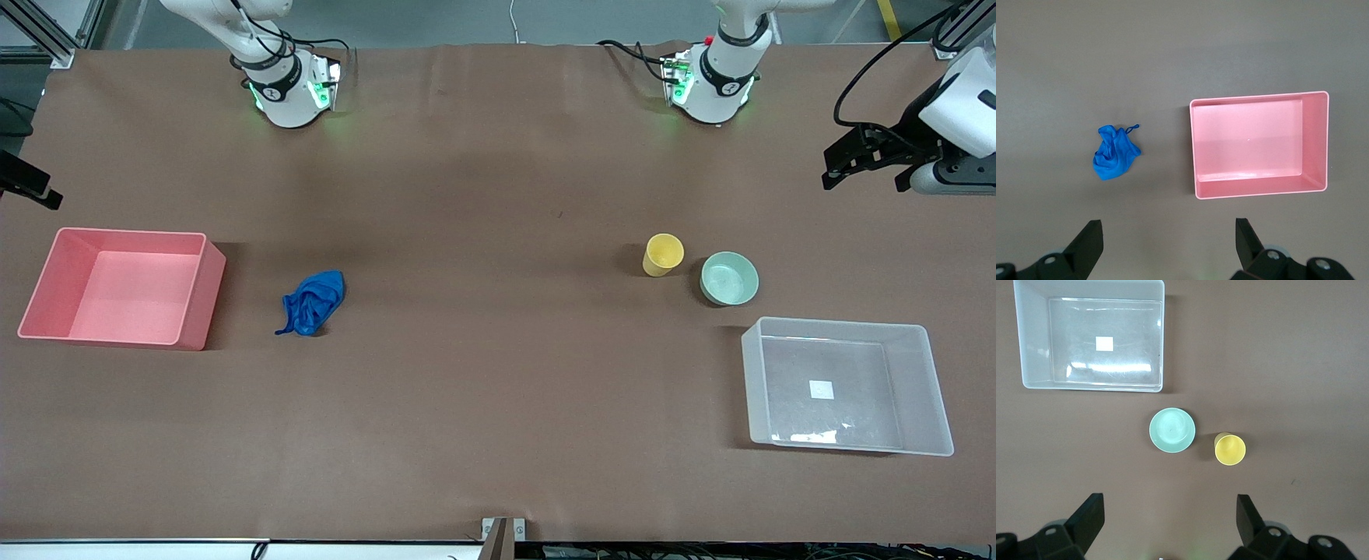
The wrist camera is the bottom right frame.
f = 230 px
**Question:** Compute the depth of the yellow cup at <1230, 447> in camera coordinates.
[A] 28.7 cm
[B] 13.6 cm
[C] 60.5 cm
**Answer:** [C]

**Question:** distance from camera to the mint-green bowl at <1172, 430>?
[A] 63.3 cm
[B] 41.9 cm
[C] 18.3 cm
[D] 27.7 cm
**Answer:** [A]

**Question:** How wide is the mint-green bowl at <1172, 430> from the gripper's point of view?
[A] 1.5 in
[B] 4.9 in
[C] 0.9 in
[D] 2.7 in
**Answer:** [B]

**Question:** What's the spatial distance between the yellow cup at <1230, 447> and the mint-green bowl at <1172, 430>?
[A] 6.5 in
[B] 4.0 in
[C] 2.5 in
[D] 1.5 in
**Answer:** [A]

